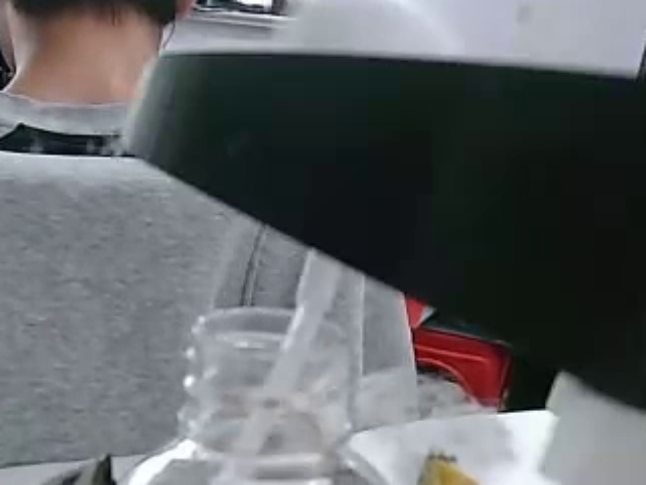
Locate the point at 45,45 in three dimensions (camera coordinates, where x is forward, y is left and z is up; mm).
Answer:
(624, 193, 138)

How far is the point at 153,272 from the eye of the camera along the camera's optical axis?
1.651 feet

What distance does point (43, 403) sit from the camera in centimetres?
48.9

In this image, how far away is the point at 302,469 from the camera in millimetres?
109

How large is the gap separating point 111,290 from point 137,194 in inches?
2.19

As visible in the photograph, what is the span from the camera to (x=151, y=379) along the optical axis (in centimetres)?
51.9

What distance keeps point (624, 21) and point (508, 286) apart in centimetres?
299.1

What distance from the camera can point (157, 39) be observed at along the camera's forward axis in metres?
0.67

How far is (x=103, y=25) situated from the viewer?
0.63 meters

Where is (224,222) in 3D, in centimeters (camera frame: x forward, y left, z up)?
(52.3, 5.7, 1.2)

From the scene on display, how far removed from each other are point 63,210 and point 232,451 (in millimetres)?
384

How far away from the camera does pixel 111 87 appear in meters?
0.63

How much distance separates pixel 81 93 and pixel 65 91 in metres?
0.01

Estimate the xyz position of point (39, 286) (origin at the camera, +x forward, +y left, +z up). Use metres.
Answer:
(0.471, 0.151, -0.023)

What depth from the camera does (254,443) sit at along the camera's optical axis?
109 millimetres

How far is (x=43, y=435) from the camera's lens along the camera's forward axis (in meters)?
0.49

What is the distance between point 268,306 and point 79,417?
0.14 m

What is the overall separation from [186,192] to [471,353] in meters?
1.29
